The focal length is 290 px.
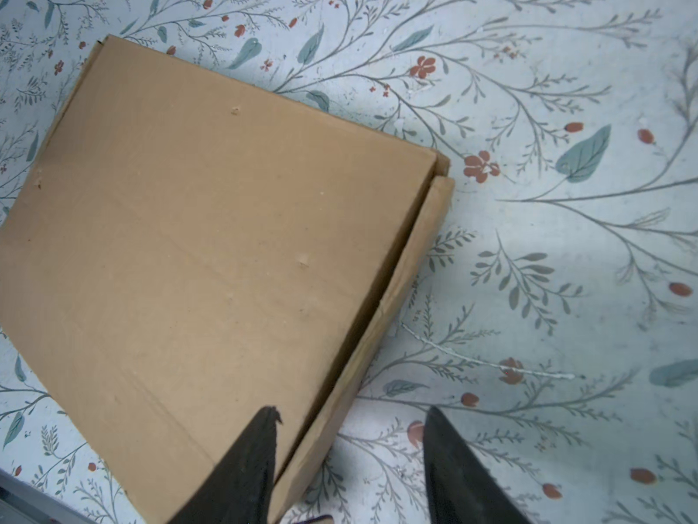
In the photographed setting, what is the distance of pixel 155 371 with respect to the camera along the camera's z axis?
151mm

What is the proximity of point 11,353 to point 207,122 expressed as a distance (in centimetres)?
30.0

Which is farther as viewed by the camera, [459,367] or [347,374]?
[459,367]

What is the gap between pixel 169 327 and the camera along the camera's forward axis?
15.2 centimetres

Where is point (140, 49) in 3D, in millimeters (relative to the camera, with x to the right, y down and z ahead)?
(-144, -138, 201)

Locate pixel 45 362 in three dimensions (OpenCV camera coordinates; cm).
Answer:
(-18.6, 5.7, 18.2)

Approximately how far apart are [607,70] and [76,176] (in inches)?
12.94

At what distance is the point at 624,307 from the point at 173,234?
22.9 cm

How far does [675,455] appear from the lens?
12.5 centimetres

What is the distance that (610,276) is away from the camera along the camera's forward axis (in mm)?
141

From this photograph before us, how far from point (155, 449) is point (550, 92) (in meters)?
0.27

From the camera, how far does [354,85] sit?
8.01 inches

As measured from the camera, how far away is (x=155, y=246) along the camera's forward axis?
16.4cm

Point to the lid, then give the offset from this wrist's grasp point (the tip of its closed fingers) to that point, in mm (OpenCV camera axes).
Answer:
(195, 227), offset (-81, -66, 62)

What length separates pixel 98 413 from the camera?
0.16m

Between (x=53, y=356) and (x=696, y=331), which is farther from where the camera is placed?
(x=53, y=356)

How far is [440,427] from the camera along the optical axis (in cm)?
8.4

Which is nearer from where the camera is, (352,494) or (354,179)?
(354,179)
